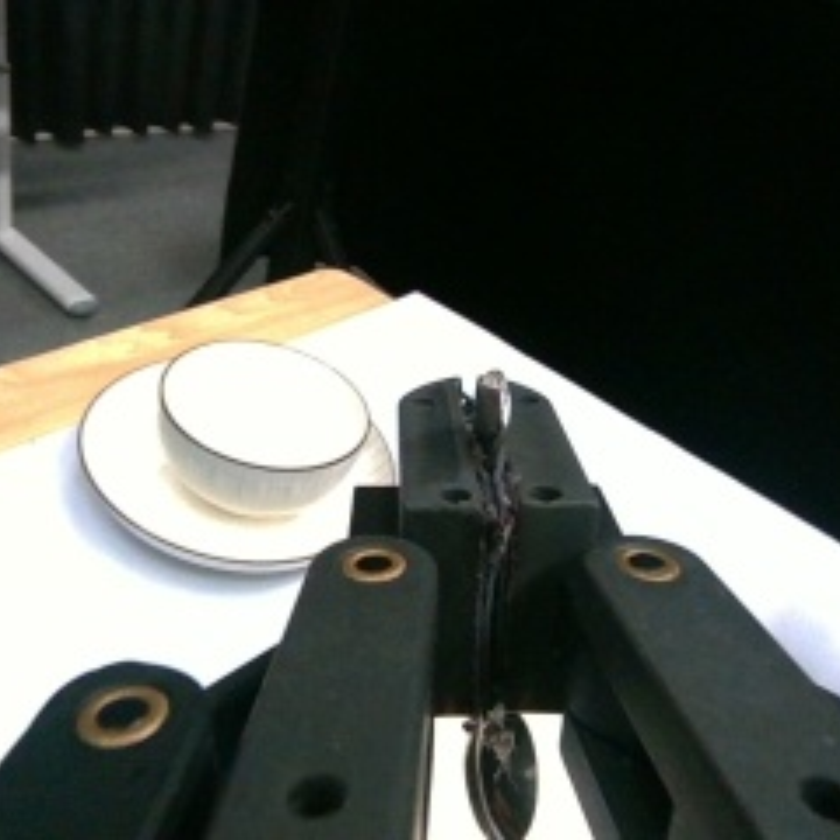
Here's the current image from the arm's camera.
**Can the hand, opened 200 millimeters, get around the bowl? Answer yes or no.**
yes

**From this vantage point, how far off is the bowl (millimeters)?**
459 millimeters

